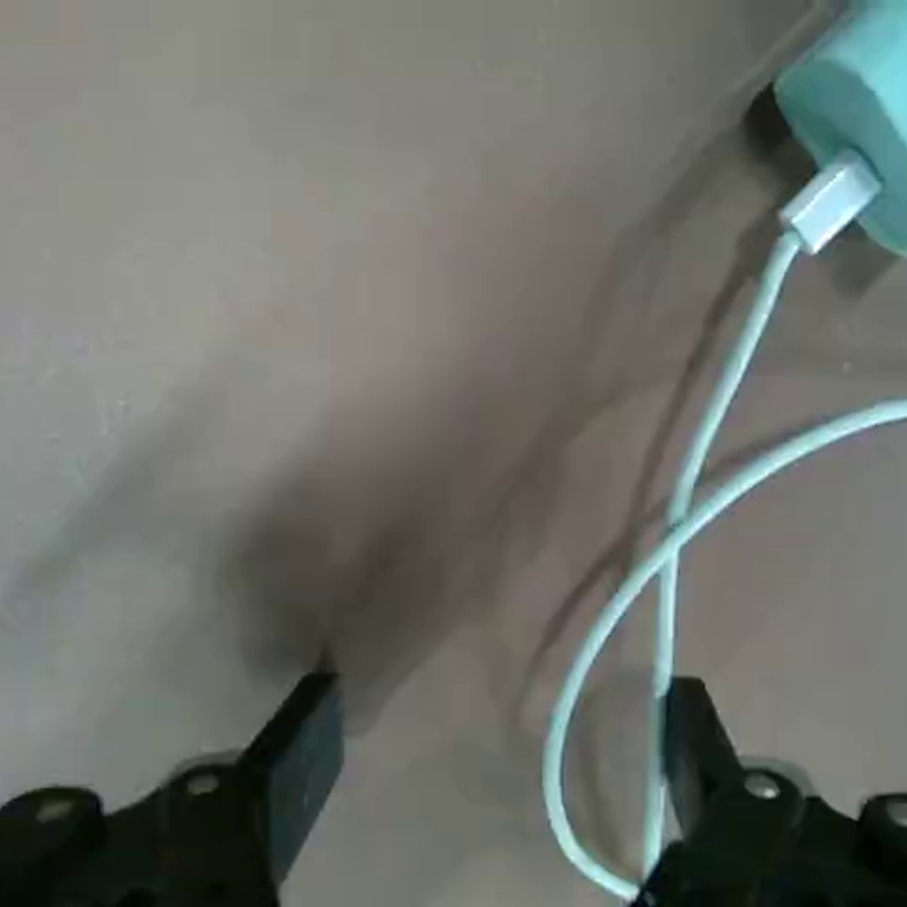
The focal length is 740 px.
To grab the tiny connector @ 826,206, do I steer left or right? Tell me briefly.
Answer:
Pretty sure it's right.
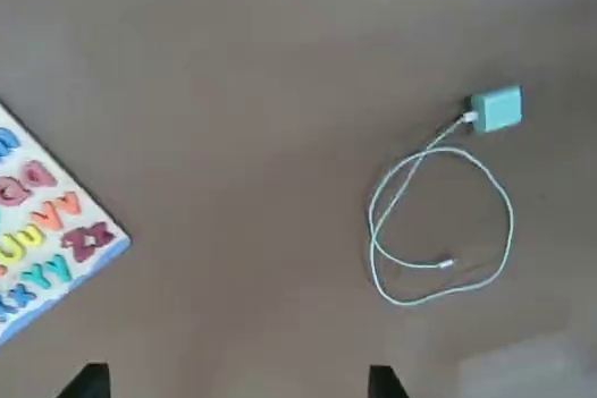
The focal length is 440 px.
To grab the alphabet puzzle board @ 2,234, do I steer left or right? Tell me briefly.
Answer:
Pretty sure it's left.
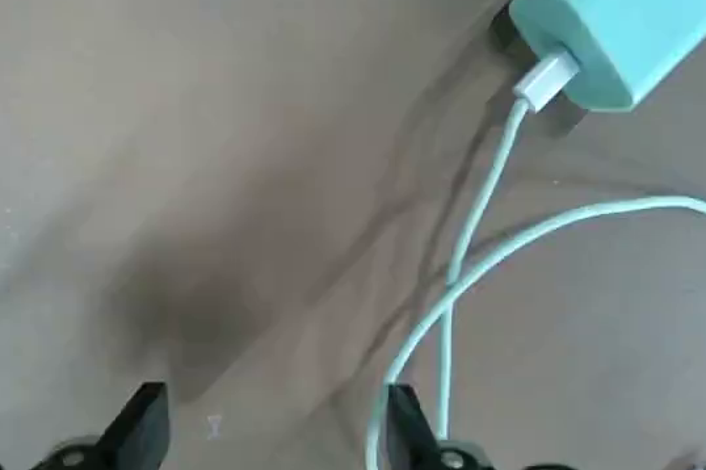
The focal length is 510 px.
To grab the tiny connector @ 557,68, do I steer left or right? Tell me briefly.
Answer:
Pretty sure it's right.
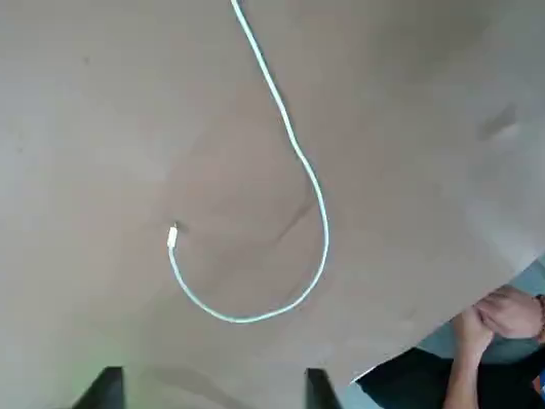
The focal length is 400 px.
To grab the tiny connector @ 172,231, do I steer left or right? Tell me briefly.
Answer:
Pretty sure it's left.
